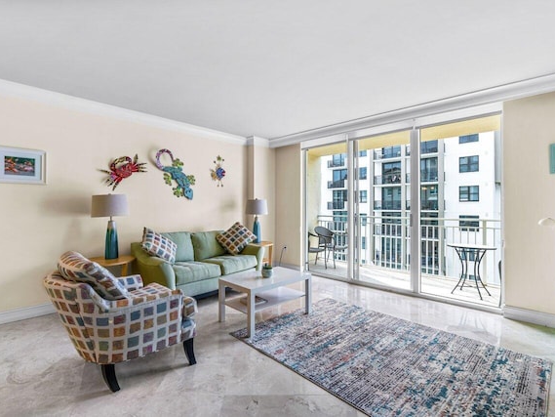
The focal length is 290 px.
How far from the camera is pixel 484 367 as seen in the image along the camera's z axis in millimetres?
2248

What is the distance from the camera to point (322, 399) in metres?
1.88

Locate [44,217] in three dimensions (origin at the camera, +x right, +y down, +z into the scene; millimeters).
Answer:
(-2622, 99, 3222)

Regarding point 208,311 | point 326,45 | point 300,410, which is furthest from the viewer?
point 208,311

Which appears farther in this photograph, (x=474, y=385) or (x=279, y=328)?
(x=279, y=328)

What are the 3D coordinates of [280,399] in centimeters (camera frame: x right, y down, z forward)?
(2, 122, 187)

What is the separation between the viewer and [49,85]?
3.06 meters

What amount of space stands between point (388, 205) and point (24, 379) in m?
4.78

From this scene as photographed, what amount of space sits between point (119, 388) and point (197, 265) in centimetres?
181

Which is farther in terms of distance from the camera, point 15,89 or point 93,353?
point 15,89

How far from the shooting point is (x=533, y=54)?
2.49 m

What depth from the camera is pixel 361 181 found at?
4.75 m

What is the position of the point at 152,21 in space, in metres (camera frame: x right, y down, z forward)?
(-0.87, -1.29, 2.00)

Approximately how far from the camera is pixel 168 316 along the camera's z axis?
2121 millimetres

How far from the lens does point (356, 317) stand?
320 centimetres

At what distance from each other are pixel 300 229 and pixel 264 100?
2.62m

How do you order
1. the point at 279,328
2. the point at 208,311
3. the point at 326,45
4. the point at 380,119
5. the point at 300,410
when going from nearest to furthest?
1. the point at 300,410
2. the point at 326,45
3. the point at 279,328
4. the point at 208,311
5. the point at 380,119

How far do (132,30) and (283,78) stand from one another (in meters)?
1.38

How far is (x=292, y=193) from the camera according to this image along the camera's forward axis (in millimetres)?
5570

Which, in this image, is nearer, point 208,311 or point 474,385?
point 474,385

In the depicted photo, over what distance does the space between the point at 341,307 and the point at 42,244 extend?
3511 mm

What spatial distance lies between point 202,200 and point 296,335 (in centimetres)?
280

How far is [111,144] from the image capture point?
3.75m
